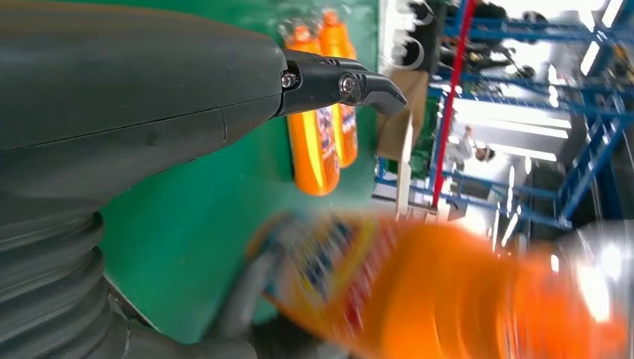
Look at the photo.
Q: Tell me how far into the scene the point at (407, 89) sits, measured from the camera. Give it in inches. Return JSON.
A: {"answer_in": 34.6}
